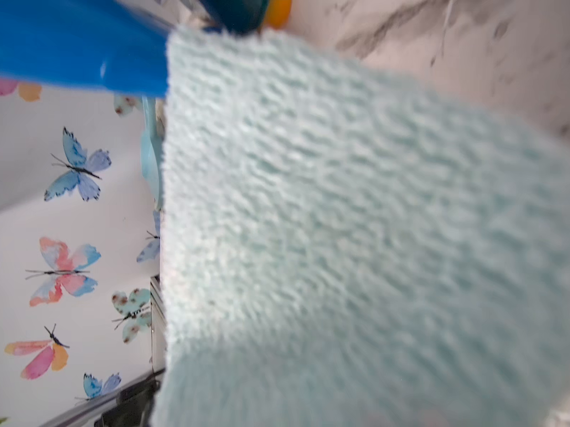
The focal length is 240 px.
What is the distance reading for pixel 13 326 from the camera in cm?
48.9

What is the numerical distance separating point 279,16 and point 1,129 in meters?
0.523

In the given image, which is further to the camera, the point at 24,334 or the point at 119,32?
the point at 24,334

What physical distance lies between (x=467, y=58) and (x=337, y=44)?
0.312 feet

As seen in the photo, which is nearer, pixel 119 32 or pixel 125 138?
pixel 119 32

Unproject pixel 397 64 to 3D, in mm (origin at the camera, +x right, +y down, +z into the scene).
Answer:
(76, -95, 166)

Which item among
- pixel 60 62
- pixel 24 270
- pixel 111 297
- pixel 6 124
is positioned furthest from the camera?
pixel 111 297

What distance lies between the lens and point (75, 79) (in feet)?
0.374

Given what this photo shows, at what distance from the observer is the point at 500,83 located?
0.432 feet

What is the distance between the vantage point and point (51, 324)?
0.529 metres

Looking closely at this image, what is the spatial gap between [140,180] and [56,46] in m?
0.519

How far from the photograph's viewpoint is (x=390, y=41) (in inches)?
6.62

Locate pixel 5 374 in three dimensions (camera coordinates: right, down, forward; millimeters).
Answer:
(-614, 329, 503)

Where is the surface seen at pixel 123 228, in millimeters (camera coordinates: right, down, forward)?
(-394, 34, 570)

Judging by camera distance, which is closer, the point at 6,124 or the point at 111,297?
the point at 6,124

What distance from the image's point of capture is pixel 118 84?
12.3cm

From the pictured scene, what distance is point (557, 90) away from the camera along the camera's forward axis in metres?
0.118

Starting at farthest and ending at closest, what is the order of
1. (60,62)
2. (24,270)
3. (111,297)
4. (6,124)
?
(111,297) → (24,270) → (6,124) → (60,62)

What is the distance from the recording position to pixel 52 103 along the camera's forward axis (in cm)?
43.7

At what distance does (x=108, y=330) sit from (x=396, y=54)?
80.2 centimetres

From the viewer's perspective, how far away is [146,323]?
678mm

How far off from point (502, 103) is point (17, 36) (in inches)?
9.09

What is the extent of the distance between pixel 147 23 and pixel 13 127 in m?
0.506
